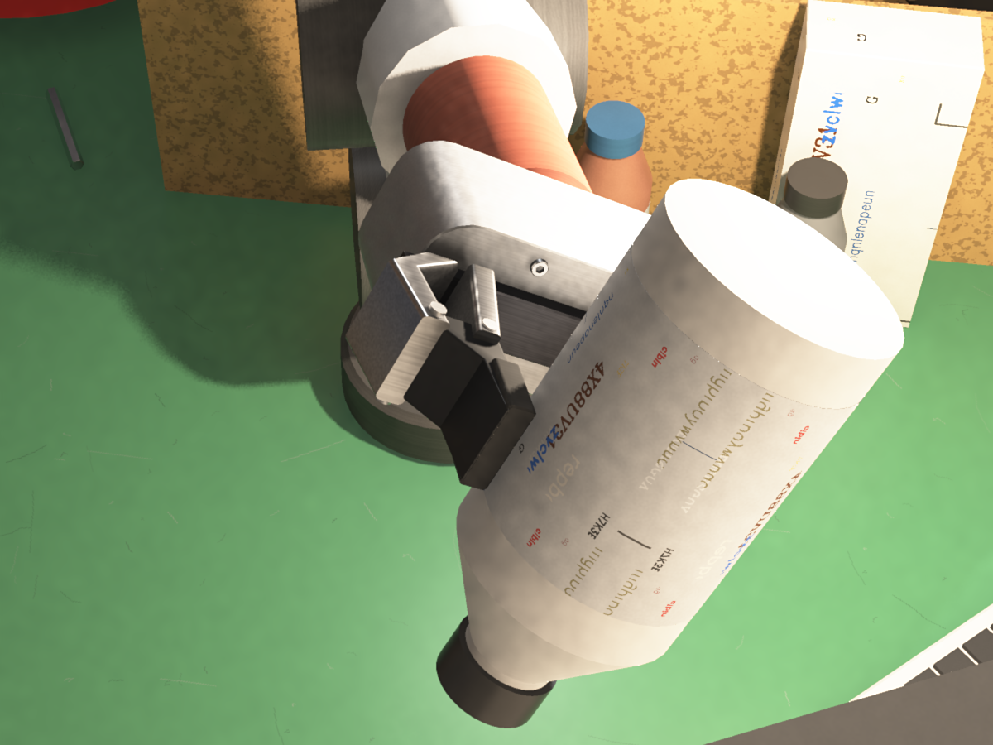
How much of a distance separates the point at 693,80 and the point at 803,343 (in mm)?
593

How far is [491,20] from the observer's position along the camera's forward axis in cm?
57.8

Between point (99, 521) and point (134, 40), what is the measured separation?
14.89 inches

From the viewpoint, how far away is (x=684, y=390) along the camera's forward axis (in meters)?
0.407

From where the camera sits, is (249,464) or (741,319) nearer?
(741,319)

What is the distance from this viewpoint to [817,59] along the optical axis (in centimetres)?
88.5

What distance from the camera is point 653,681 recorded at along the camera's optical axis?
861 millimetres

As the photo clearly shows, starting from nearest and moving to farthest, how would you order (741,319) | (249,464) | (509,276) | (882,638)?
(741,319)
(509,276)
(882,638)
(249,464)

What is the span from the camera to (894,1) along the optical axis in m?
1.204

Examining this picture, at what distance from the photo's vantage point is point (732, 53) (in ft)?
3.129

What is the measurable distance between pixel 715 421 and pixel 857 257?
1.948ft

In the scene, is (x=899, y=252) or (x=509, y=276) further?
(x=899, y=252)

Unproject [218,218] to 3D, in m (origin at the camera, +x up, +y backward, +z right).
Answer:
(0.089, -1.056, -0.161)

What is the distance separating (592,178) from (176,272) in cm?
24.9

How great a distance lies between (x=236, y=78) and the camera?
3.281 ft

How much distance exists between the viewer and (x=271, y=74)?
99.6 centimetres

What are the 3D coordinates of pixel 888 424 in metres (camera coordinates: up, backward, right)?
(-0.027, -0.969, 0.207)
